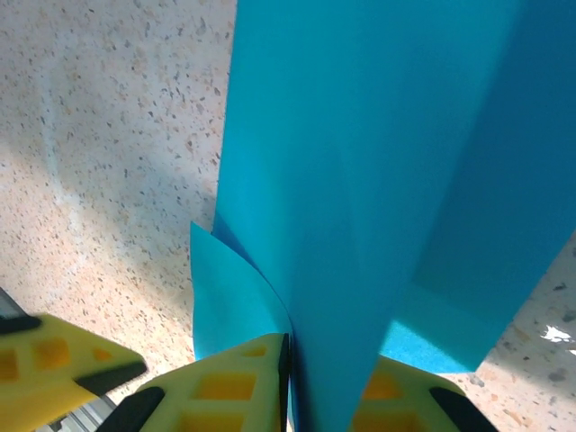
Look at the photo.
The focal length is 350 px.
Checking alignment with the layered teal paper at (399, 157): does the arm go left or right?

The answer is right.

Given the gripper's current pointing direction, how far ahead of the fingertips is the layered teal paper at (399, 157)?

1.6 cm from the fingertips.

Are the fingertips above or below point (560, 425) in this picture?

The fingertips appear above point (560, 425) in the picture.

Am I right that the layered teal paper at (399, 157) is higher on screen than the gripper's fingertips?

Yes.

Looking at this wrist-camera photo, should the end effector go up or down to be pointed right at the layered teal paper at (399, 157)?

Up, as the camera sees it.

